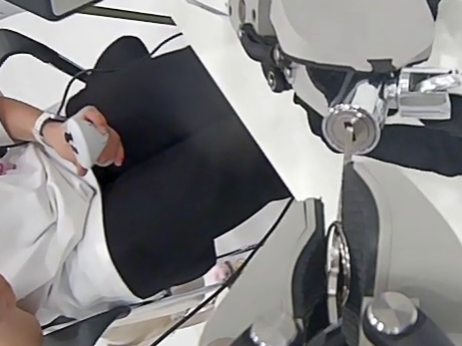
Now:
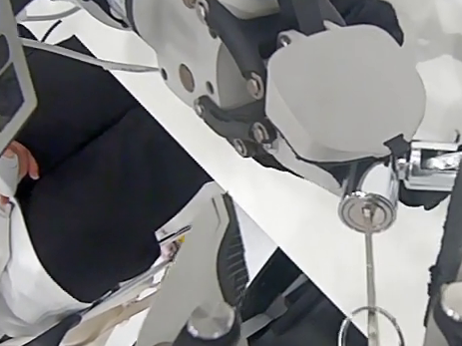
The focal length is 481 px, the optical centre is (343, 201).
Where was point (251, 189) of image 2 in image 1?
[311, 181]
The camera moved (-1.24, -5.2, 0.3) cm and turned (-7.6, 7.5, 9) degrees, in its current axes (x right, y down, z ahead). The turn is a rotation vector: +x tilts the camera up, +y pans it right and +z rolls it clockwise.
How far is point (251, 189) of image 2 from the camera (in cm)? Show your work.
Match in image 1: (311, 181)
Lens distortion: small
Corrected for the turn = (311, 181) rotated by (7.6, -7.5, -9) degrees = (238, 126)
Shift in y = 126 - 189 = -63 px
Pixels from centre = 126 - 201 = -75 px
Depth = (focal length * move down - pixels from centre * move ahead) / shift = (481 * (-5.2) - (-75) * 0.3) / (-63) = (-2501.2 - (-22.5)) / (-63) = -2478.7 / (-63) = 39.3 cm
